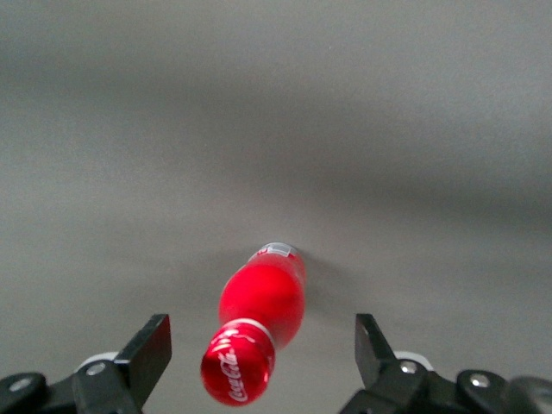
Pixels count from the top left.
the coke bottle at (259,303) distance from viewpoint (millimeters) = 161
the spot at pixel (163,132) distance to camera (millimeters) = 299
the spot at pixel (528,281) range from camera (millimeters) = 290
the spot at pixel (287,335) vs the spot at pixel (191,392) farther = spot at pixel (191,392)
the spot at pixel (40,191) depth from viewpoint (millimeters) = 305
